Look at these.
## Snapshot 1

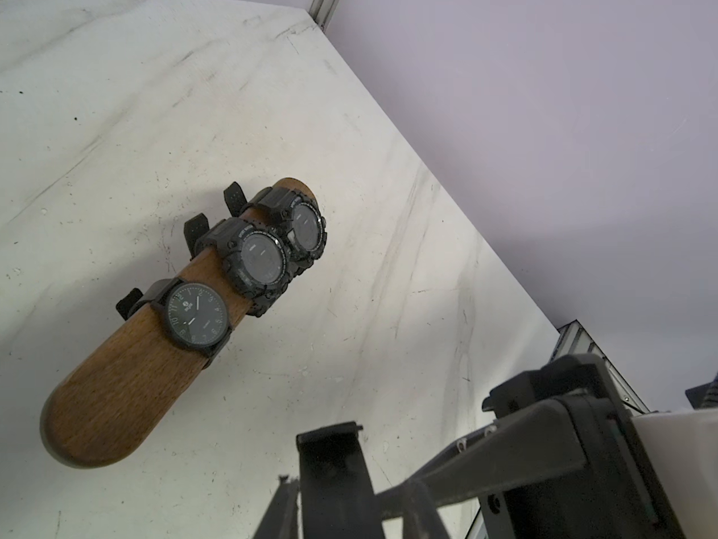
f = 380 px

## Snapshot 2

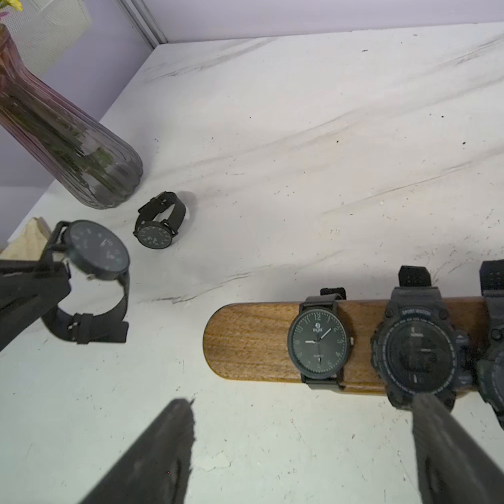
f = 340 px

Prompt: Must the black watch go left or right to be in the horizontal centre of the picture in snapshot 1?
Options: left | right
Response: right

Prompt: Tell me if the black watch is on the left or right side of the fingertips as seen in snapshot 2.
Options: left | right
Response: left

